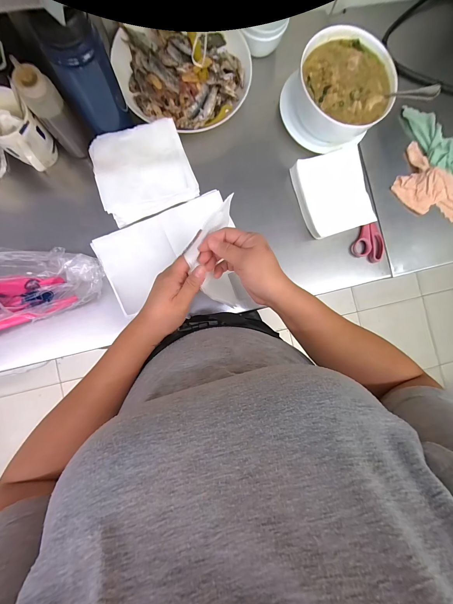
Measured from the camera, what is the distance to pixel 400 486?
0.146m

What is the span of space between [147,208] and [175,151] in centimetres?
11.3

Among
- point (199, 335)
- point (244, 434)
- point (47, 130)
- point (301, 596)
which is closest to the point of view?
point (301, 596)

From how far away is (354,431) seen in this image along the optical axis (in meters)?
0.167

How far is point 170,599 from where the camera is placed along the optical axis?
0.119m

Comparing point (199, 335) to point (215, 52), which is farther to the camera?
point (215, 52)

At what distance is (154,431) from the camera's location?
0.176 m

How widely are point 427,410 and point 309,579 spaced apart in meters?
0.196

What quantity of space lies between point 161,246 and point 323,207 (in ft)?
1.055

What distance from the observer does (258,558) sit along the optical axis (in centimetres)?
12.6

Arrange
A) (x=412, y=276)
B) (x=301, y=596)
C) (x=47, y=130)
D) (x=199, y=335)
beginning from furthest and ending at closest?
(x=412, y=276), (x=47, y=130), (x=199, y=335), (x=301, y=596)

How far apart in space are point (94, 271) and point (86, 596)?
435 mm

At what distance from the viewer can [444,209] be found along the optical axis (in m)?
0.544

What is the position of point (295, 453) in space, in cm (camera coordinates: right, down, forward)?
(4.3, 9.5, 15.7)

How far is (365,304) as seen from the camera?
141.4cm

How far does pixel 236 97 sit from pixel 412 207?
0.424 metres

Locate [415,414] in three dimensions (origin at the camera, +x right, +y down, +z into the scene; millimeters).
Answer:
(180, 107, 240)

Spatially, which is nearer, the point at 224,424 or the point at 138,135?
the point at 224,424

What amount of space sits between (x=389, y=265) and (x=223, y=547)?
1.880 feet

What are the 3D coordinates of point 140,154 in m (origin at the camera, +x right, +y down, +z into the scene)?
(-0.154, -0.262, 0.450)

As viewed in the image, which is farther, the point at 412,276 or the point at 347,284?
the point at 412,276

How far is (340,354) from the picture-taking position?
31.9 centimetres

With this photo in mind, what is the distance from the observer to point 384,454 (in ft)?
0.517
